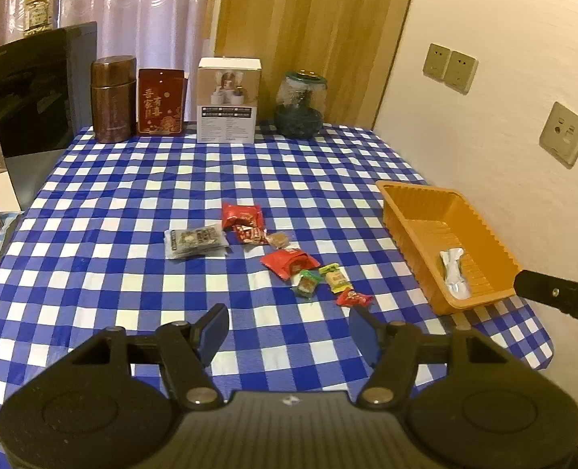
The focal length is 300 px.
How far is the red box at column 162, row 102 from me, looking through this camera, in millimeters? 589
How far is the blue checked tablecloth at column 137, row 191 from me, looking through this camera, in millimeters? 478
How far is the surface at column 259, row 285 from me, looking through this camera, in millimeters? 379
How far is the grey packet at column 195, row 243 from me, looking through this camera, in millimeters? 390
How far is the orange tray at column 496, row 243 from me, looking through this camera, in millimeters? 446
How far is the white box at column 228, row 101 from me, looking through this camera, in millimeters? 597
